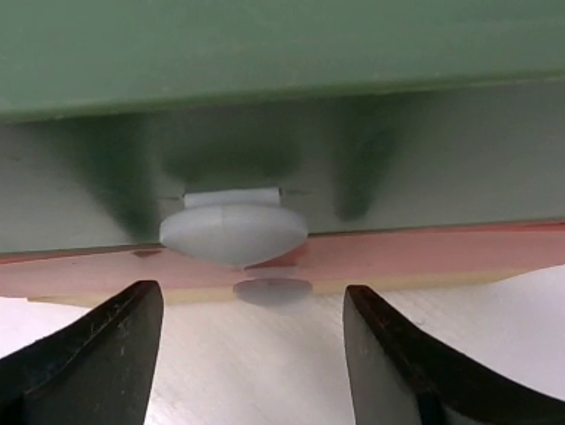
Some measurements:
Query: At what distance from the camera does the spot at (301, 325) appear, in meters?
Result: It's roughly 0.260 m from the lens.
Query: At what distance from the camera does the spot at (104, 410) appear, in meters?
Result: It's roughly 0.102 m from the lens.
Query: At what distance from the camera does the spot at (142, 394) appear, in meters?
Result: It's roughly 0.133 m from the lens.
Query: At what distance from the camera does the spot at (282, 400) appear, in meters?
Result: It's roughly 0.253 m from the lens.
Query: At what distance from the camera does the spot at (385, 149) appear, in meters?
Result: It's roughly 0.068 m from the lens.
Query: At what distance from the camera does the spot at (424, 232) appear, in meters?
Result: It's roughly 0.115 m from the lens.
